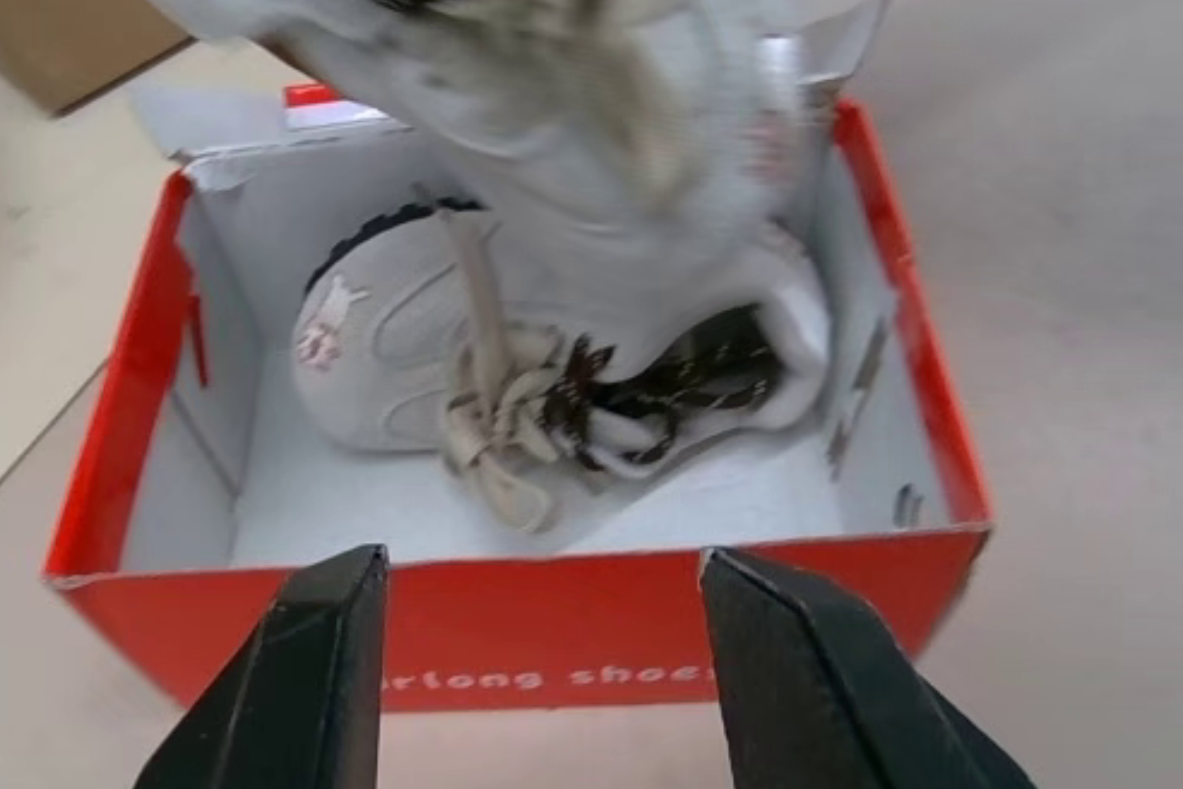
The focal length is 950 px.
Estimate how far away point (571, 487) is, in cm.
27.5
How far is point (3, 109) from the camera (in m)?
0.471
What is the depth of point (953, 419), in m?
0.192
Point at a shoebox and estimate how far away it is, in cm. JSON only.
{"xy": [205, 494], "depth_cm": 27.5}
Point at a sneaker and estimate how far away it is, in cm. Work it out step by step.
Location: (434, 345)
Opposite edges: (293, 355), (821, 388)
Size in pixels = sqrt((821 - 293)^2 + (388 - 355)^2) = 529 px
Real size: about 15.1 cm
Distance = focal length * real size / size in pixels = 950 * 15.1 / 529 = 27.1 cm
